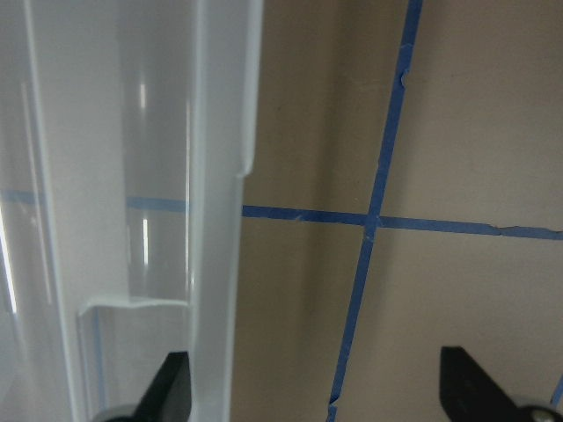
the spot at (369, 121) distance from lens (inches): 12.2
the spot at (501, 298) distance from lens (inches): 15.0
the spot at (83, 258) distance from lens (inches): 13.2
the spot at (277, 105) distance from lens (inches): 11.9
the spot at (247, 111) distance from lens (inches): 11.9
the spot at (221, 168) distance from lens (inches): 12.4
